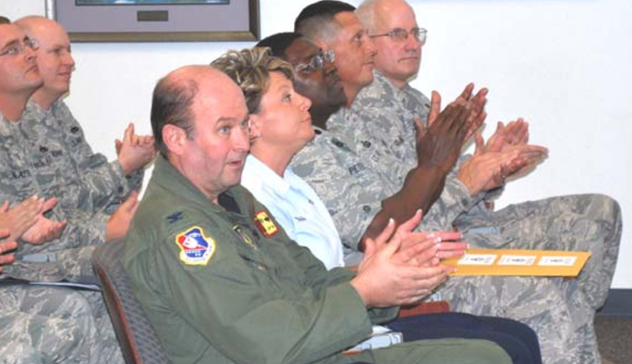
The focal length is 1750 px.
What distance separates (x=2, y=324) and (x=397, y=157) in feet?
5.73

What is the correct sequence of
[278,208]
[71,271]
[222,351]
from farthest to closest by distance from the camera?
[71,271], [278,208], [222,351]

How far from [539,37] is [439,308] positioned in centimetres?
289

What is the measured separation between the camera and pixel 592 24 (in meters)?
7.55

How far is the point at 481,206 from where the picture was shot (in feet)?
21.4

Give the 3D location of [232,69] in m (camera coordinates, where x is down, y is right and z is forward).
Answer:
(-0.28, -0.21, 4.40)

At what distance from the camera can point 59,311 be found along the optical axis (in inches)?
196

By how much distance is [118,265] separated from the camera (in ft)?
11.0

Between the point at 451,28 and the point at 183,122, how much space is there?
4.04 m

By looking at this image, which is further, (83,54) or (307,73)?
(83,54)

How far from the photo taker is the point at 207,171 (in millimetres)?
3704

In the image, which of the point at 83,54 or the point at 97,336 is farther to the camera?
the point at 83,54

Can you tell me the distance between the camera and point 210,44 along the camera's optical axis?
300 inches

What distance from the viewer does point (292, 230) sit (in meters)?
4.52

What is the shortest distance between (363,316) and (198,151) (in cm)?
54

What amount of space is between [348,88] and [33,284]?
1336mm

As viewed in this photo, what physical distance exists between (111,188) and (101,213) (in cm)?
15

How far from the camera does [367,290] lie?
11.6 ft

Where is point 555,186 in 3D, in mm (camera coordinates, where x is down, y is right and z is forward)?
(18, 1056, 7726)

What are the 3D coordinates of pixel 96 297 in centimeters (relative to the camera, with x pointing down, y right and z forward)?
(35, -67, 535)

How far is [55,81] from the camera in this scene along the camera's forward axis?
615 cm

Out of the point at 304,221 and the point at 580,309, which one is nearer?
the point at 304,221

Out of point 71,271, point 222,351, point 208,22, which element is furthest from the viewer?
point 208,22
